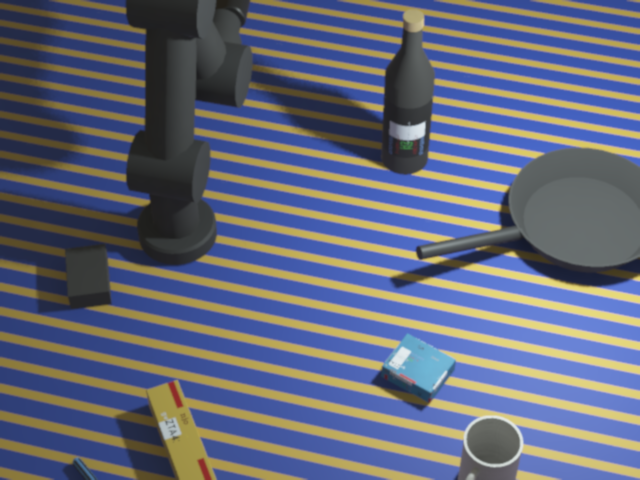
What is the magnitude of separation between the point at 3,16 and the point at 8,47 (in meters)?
0.083

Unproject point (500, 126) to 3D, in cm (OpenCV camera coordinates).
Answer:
(29.7, -18.7, 227.6)

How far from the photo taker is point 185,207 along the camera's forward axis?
2.036 metres

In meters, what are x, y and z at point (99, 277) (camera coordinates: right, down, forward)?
(-0.325, 0.055, 2.039)

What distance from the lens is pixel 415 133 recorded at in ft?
7.015

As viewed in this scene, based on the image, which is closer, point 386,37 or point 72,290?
point 72,290

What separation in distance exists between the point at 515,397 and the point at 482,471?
7.76 inches

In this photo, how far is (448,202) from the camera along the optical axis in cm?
217.2

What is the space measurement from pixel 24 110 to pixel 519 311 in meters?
0.891

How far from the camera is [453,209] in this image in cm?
216.3

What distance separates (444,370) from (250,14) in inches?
32.77

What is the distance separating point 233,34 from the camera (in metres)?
2.034

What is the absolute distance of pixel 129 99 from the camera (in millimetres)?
2320

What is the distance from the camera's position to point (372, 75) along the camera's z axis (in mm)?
2354

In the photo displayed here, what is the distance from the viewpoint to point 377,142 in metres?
2.255

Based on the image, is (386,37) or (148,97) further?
(386,37)
